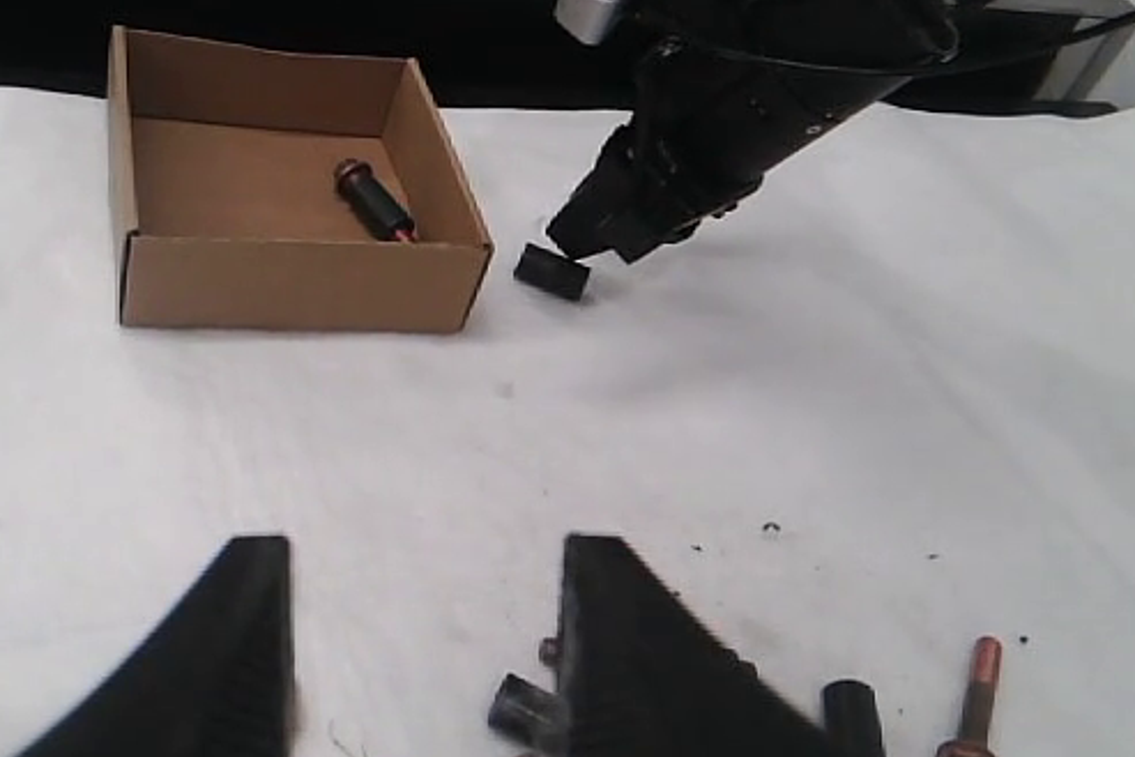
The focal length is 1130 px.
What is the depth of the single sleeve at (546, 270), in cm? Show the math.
True span ≈ 3.4 cm
Opposite edges: (520, 260), (586, 286)
Span in pixels = √((586 − 520)² + (286 − 260)²) = 71 px
Depth = focal length × true span / span in pixels = 1130 × 3.4 / 71 = 54.1 cm
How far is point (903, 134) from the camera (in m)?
0.768
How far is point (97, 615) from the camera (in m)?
0.365
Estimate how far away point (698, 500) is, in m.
0.468
